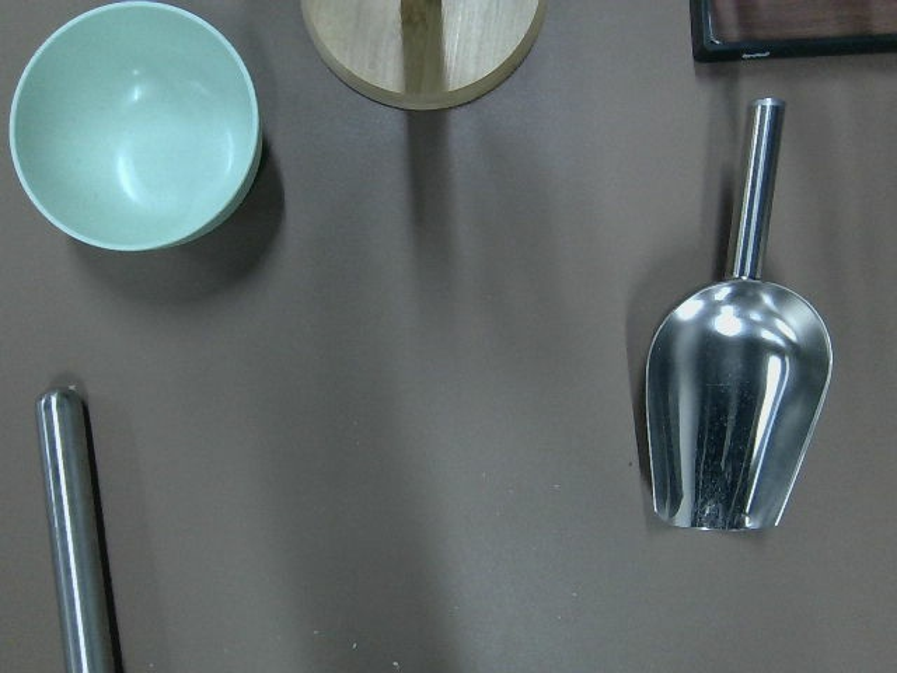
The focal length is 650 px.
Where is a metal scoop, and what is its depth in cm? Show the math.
Position in the image: (739, 358)
Edge pixels: (687, 299), (830, 347)
Apparent span = √((830 − 687)² + (347 − 299)²) = 151 px
True span ≈ 7.8 cm
Distance = focal length × true span ÷ apparent span = 650 × 7.8 ÷ 151 = 33.6 cm
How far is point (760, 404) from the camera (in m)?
0.351
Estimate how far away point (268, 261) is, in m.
0.392
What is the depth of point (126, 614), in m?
0.388
